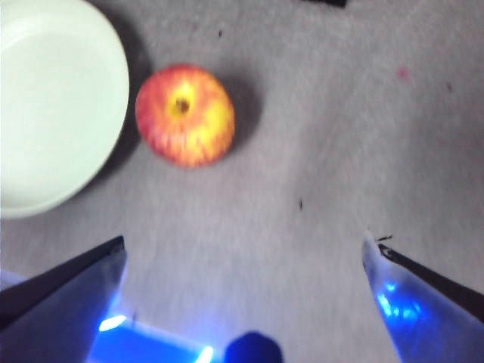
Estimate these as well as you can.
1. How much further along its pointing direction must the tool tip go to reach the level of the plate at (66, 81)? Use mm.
217 millimetres
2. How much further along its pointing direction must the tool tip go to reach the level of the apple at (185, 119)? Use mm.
122 millimetres
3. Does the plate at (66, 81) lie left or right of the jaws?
left
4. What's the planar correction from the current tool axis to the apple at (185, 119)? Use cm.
left by 4.3 centimetres, then up by 2.6 centimetres
